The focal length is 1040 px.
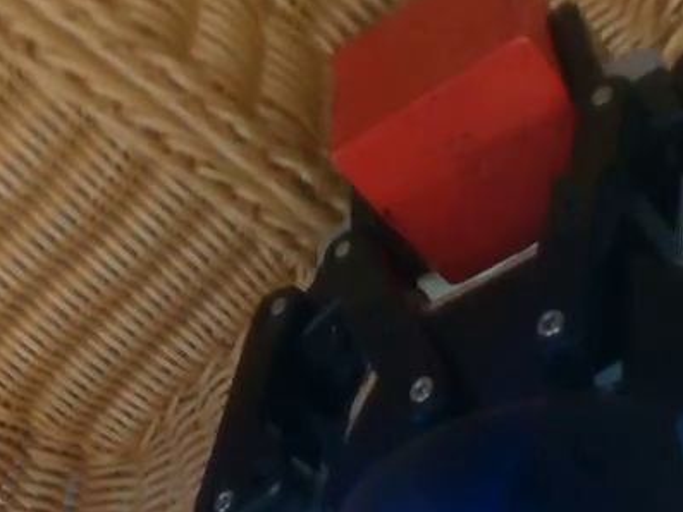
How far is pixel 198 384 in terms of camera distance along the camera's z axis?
41.7cm

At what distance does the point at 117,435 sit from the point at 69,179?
118 millimetres

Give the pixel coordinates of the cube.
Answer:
(455, 146)

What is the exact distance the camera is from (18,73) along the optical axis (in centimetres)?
34.7

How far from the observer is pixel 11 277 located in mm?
389

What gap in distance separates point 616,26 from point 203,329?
0.190 meters

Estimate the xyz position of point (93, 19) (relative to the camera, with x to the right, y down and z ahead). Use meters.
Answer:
(-0.065, -0.062, 0.279)

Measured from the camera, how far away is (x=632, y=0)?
0.317 metres

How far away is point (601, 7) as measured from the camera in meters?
0.322

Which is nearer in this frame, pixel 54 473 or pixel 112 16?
pixel 112 16

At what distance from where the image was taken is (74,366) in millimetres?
412

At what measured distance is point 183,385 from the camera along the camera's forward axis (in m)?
0.419

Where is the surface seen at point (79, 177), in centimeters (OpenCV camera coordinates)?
(-9.1, -2.7, 36.8)

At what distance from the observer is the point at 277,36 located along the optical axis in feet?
1.071

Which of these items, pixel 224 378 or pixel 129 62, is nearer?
pixel 129 62

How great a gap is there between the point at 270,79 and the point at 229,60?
0.016 meters

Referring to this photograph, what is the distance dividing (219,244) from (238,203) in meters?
0.071
